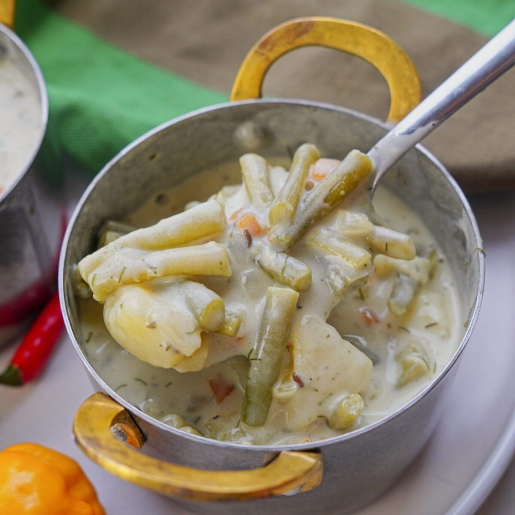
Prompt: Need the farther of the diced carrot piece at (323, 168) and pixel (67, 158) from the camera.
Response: pixel (67, 158)

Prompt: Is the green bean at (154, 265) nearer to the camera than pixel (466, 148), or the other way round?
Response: green bean at (154, 265)

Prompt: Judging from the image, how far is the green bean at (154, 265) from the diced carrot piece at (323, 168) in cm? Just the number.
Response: 6.6

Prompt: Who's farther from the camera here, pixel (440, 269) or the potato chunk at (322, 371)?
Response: pixel (440, 269)

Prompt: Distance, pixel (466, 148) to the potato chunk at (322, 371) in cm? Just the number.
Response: 11.9

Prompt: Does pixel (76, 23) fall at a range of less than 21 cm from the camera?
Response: Nope.

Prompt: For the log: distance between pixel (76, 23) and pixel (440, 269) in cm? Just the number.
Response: 18.5

